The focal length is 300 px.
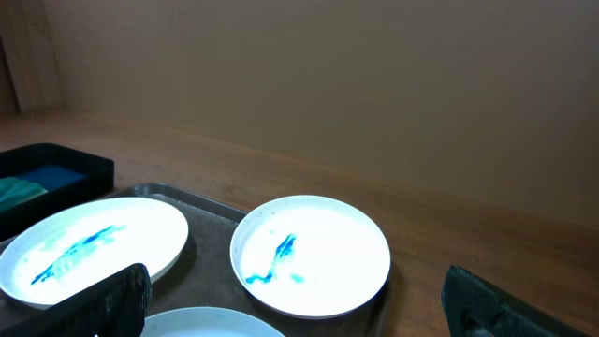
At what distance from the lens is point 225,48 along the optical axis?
2.123ft

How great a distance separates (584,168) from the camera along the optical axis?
0.49 metres

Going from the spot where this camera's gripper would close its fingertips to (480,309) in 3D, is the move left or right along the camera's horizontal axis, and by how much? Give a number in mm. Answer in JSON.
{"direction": "right", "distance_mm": 47}

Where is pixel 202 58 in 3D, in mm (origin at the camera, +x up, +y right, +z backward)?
(243, -210, -675)

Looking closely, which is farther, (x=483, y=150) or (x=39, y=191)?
(x=483, y=150)

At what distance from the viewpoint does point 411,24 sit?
1.652ft

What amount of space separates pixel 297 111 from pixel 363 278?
1.293 feet

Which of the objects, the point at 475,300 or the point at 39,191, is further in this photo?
the point at 39,191

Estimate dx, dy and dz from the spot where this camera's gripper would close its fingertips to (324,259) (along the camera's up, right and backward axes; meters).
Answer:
(-0.075, 0.033, -0.267)

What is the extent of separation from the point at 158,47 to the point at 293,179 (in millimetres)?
458

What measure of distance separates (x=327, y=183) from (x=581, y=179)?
0.42 m

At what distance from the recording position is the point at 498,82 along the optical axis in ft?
1.60

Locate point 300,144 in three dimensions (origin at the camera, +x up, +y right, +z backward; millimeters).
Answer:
(49, 9, -663)

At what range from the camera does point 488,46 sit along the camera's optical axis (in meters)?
0.48

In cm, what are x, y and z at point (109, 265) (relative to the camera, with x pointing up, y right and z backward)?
(-11.0, -20.9, -33.7)

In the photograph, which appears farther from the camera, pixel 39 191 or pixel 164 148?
pixel 164 148

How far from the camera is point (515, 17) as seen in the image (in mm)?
451

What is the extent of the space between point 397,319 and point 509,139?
0.38 m

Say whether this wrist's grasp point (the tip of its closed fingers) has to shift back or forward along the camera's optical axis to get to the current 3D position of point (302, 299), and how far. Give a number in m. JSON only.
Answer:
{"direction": "forward", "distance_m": 0.219}

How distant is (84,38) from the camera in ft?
2.58

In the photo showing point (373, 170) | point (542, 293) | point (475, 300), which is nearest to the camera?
point (475, 300)

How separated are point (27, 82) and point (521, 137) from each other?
1151mm

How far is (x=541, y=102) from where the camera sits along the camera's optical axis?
47.6 cm

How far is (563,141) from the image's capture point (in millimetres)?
484

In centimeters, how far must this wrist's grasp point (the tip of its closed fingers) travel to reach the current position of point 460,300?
4.7

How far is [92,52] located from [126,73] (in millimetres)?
122

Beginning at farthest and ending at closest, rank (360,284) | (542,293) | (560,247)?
(560,247) > (542,293) > (360,284)
